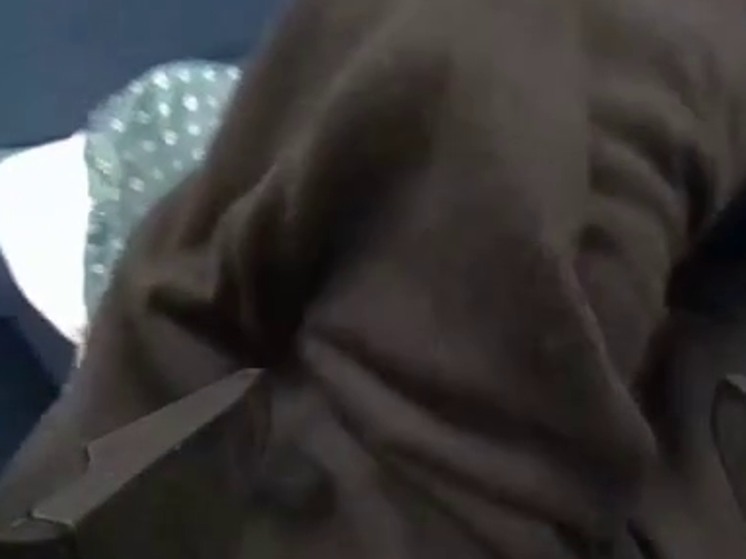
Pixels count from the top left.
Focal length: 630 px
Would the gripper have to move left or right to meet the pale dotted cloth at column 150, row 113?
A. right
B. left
B
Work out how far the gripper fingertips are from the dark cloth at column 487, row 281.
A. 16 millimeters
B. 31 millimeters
B
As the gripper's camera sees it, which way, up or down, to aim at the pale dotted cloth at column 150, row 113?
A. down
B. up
B
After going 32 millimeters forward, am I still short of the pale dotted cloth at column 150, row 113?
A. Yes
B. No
A
